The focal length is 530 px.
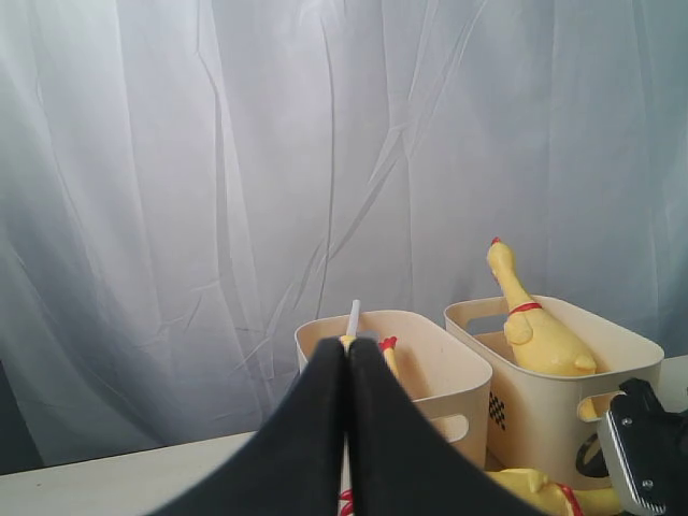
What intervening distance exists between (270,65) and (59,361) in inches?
22.53

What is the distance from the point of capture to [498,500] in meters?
0.061

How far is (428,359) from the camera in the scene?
681 mm

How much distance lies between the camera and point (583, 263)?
92.7 centimetres

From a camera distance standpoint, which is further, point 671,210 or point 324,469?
point 671,210

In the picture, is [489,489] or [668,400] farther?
[668,400]

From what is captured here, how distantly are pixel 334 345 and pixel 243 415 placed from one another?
82.8 centimetres

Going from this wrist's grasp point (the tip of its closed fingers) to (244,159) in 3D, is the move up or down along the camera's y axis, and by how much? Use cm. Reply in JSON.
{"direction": "up", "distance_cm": 14.0}

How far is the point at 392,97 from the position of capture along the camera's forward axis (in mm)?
796

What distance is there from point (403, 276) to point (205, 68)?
1.432ft

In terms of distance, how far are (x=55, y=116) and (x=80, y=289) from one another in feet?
0.828

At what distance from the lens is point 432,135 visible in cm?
82.2

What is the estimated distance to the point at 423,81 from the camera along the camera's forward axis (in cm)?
79.9

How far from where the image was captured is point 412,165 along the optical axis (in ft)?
2.710

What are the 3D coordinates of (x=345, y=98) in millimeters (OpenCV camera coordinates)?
(4, -199, 783)

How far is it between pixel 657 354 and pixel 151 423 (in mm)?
753

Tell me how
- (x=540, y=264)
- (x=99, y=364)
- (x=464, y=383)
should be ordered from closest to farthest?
1. (x=464, y=383)
2. (x=99, y=364)
3. (x=540, y=264)

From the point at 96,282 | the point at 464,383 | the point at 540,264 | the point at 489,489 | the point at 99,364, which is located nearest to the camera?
the point at 489,489

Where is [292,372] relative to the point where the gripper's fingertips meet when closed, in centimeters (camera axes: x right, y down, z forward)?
(-8.3, 19.6, 74.9)

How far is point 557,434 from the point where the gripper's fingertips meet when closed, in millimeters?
485

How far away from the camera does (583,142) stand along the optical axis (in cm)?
87.3

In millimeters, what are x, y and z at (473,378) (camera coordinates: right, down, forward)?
(140, 155, 568)

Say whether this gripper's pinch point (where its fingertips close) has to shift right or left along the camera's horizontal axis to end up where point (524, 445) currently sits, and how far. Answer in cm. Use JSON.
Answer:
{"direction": "right", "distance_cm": 18.7}

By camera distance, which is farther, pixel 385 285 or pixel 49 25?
pixel 385 285

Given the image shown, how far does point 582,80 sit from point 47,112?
0.790m

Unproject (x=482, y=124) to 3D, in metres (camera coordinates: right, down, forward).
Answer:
(0.218, -0.171, 0.833)

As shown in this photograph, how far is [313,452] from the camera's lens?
73 millimetres
